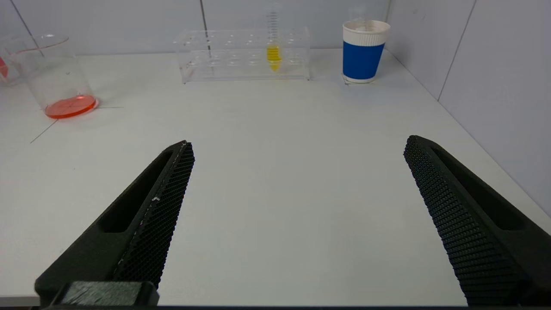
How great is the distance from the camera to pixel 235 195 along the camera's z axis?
29.3 centimetres

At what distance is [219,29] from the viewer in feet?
2.077

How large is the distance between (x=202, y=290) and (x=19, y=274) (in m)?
0.155

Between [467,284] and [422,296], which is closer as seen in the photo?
[467,284]

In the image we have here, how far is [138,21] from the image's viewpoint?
61.6 centimetres

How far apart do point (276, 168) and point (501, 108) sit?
26.8 cm

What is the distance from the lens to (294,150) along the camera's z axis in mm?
351

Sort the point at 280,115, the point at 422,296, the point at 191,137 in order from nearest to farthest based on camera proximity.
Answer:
the point at 422,296
the point at 191,137
the point at 280,115

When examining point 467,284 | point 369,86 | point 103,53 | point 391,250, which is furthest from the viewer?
point 103,53

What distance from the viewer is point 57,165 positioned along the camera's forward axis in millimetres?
338

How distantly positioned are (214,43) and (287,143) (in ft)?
1.248

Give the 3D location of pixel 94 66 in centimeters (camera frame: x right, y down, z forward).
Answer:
(-39.7, -20.0, 60.3)

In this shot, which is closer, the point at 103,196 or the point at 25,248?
the point at 25,248

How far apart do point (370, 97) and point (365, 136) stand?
0.117 m

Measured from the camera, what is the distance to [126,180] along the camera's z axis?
31.6 cm

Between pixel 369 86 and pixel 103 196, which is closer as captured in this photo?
pixel 103 196

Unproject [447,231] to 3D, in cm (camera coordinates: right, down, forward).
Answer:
(5.6, 2.4, 9.2)

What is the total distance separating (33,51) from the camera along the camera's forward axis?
0.368 m

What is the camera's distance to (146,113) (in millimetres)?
434

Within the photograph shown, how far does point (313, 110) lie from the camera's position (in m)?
0.430

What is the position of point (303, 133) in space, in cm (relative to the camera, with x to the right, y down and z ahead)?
(3.5, -3.4, 38.2)

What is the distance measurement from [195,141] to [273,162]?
114mm

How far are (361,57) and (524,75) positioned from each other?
0.744 feet
